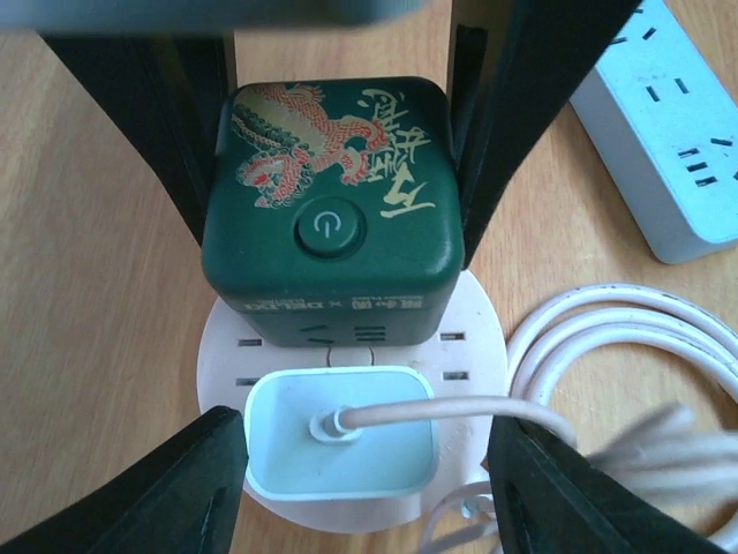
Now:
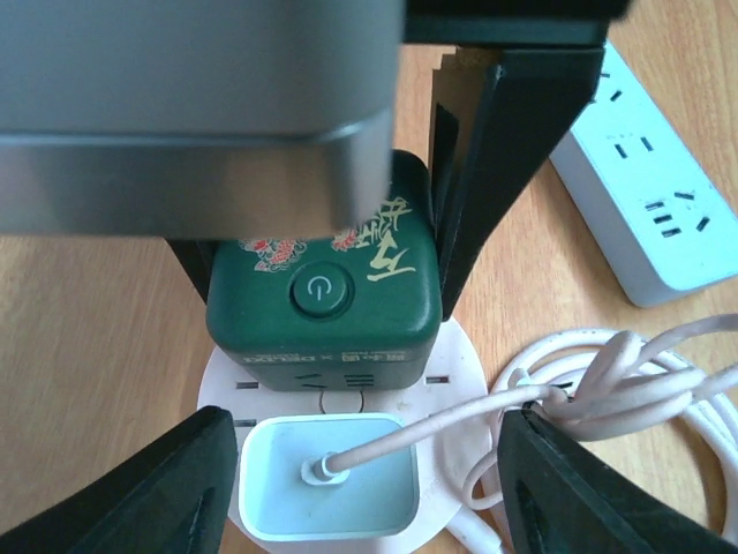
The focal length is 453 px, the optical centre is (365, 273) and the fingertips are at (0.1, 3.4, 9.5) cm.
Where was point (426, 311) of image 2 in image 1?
[446, 250]
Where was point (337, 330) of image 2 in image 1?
[347, 272]
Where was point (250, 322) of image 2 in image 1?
[251, 262]
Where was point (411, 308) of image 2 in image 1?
[429, 247]
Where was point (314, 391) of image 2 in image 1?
[321, 347]
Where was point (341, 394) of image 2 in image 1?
[350, 349]
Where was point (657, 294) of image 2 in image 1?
[686, 249]
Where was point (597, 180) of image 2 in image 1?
[626, 125]
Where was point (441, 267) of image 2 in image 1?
[462, 204]
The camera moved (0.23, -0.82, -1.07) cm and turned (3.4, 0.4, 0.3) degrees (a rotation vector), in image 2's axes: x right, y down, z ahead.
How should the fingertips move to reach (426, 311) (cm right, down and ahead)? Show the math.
Same point in image 1: (446, 250)
Lens distortion: small
Corrected for the turn = (446, 250) rotated by (-3.4, -0.4, -0.3) degrees = (443, 276)
Parallax in y = 276 - 311 = -35 px
Pixels from centre = 276 - 273 = 3 px
Depth = (focal length * move down - pixels from centre * move ahead) / parallax = (453 * (-0.82) - 3 * (-1.07)) / (-35) = (-371.46 - (-3.21)) / (-35) = -368.25 / (-35) = 10.5 cm
Right of the camera = (x - centre x) * depth / focal length = (426 - 365) * 10.5 / 453 = 1.4 cm
Down from the camera = (y - centre y) * depth / focal length = (311 - 273) * 10.5 / 453 = 0.9 cm
Offset = (right, down, depth) - fingertips = (1.4, 0.9, 10.5) - (0.1, 3.4, 9.5) = (1.3, -2.5, 1.0) cm
Between the fingers? no
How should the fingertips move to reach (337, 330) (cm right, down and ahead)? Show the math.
Same point in image 1: (347, 272)
Lens distortion: small
Corrected for the turn = (347, 272) rotated by (-3.4, -0.4, -0.3) degrees = (344, 299)
Parallax in y = 299 - 330 = -31 px
Pixels from centre = 299 - 273 = 26 px
Depth = (focal length * move down - pixels from centre * move ahead) / parallax = (453 * (-0.82) - 26 * (-1.07)) / (-31) = (-371.46 - (-27.82)) / (-31) = -343.64 / (-31) = 11.1 cm
Right of the camera = (x - centre x) * depth / focal length = (337 - 365) * 11.1 / 453 = -0.7 cm
Down from the camera = (y - centre y) * depth / focal length = (330 - 273) * 11.1 / 453 = 1.4 cm
Offset = (right, down, depth) - fingertips = (-0.7, 1.4, 11.1) - (0.1, 3.4, 9.5) = (-0.8, -2.0, 1.6) cm
Between the fingers? no
